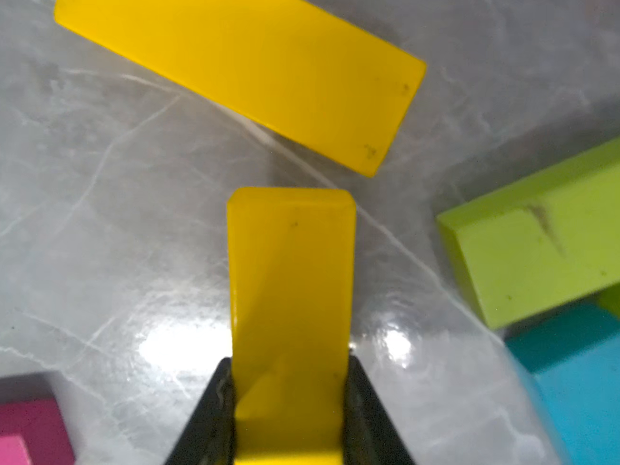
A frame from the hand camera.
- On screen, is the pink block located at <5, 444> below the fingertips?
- Yes.
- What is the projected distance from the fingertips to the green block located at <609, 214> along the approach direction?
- The green block located at <609, 214>: 0.4 inches.
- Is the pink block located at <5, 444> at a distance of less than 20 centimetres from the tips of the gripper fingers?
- yes
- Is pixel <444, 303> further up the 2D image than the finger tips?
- Yes.
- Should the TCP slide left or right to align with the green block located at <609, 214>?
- Right!
